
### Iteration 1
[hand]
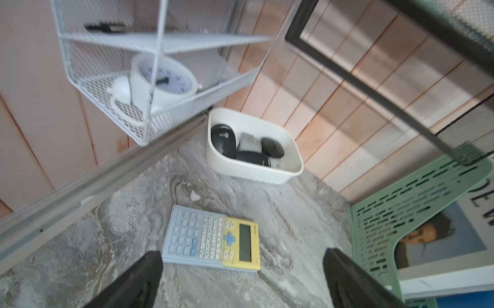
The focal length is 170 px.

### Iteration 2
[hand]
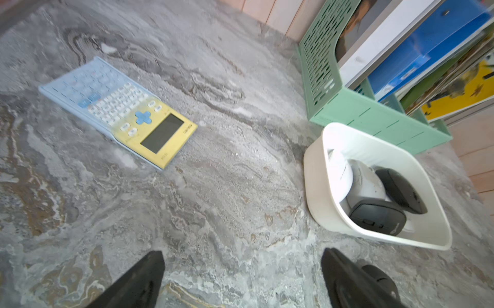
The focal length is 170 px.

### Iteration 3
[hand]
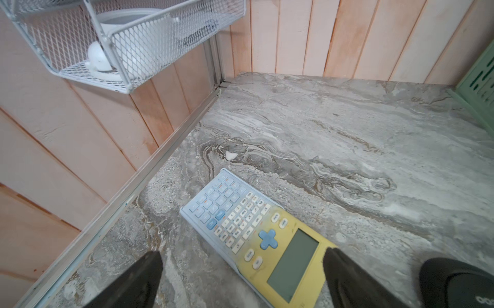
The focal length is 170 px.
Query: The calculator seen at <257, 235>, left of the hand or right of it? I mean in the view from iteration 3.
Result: Right
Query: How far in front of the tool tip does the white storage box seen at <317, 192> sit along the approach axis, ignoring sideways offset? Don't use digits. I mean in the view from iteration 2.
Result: Fourteen centimetres
